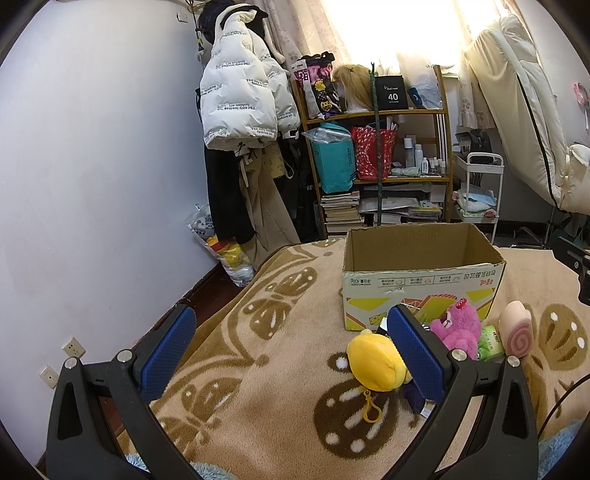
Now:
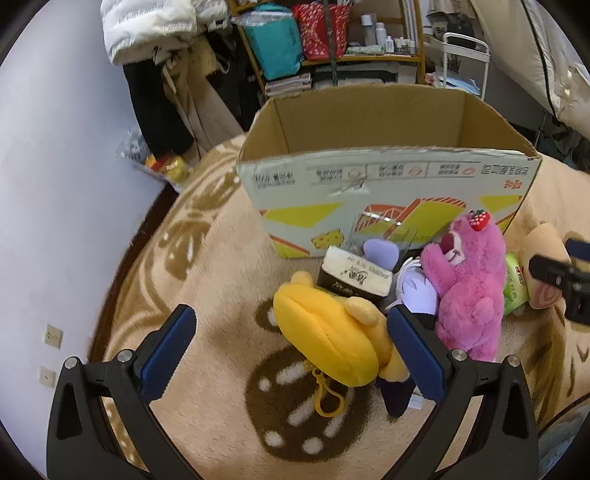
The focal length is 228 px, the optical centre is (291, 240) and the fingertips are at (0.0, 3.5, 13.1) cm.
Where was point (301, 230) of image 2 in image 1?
[365, 312]
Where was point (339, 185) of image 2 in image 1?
[391, 288]
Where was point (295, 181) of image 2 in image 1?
[370, 284]
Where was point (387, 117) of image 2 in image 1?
[418, 245]
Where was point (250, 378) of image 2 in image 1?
[320, 399]
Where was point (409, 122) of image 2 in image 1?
[432, 248]
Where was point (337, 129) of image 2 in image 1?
[386, 252]
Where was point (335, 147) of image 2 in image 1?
[391, 269]
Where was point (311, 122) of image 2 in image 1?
[371, 247]
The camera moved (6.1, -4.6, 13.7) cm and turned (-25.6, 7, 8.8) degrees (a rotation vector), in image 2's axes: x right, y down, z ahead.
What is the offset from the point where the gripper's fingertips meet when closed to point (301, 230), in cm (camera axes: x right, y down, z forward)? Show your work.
Same point in image 1: (365, 312)
Lens distortion: too large to triangulate
Depth ~ 18.3 cm
Right of the camera = (x - centre x) * depth / focal length = (301 - 291) * 18.3 / 228 = 0.8 cm
Down from the camera = (y - centre y) * depth / focal length = (230 - 240) * 18.3 / 228 = -0.8 cm
From the fingertips = (right, down, depth) - fingertips = (0.8, -0.8, 18.3) - (0.0, 3.5, 13.1) = (0.8, -4.3, 5.2) cm
Between the fingers? no
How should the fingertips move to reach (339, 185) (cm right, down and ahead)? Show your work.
Same point in image 1: (391, 288)
Lens distortion: too large to triangulate
Depth ~ 14.0 cm
Right of the camera = (x - centre x) * depth / focal length = (339 - 291) * 14.0 / 228 = 2.9 cm
Down from the camera = (y - centre y) * depth / focal length = (185 - 240) * 14.0 / 228 = -3.4 cm
From the fingertips = (right, down, depth) - fingertips = (2.9, -3.4, 14.0) - (0.0, 3.5, 13.1) = (2.9, -6.9, 0.9) cm
Between the fingers? no
